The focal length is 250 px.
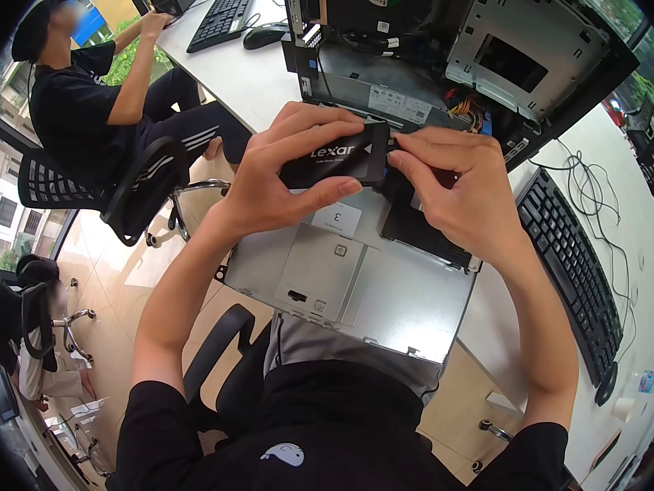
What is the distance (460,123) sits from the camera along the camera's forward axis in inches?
9.65

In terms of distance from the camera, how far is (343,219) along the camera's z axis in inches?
11.41

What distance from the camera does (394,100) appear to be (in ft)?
0.859

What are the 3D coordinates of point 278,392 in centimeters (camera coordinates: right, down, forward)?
(-9.5, 28.1, 41.4)

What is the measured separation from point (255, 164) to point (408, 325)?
0.235 meters

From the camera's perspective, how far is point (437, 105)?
243mm

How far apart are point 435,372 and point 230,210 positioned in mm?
510

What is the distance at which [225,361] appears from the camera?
23.65 inches

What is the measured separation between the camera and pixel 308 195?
19.4cm

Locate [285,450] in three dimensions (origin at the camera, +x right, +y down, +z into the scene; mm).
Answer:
(-47, 223, 202)

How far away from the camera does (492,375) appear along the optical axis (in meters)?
0.252

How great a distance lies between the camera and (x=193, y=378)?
16.47 inches

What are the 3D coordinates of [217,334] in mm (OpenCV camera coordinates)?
(-220, 178, 446)

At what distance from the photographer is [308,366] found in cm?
45.5

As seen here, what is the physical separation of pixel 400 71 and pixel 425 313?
0.994ft

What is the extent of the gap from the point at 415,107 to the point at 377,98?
49mm
